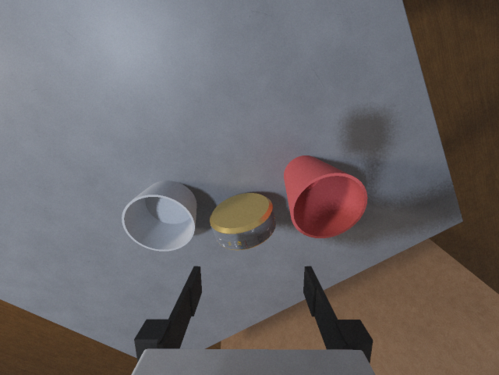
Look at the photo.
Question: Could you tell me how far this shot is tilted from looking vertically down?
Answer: 27 deg

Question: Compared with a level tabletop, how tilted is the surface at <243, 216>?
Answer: 90 deg

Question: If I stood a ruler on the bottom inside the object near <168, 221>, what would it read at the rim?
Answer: 0.05 meters

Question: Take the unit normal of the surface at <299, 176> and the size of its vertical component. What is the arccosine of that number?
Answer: 82 deg

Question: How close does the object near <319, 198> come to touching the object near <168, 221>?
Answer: 0.12 meters

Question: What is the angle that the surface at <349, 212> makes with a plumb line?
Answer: 8 deg

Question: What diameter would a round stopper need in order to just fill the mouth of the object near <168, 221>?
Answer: 0.08 meters

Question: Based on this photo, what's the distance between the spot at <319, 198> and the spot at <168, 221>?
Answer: 0.23 meters

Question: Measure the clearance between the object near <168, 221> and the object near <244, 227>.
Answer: 0.02 meters

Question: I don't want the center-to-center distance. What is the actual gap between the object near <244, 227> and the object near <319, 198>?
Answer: 0.02 meters

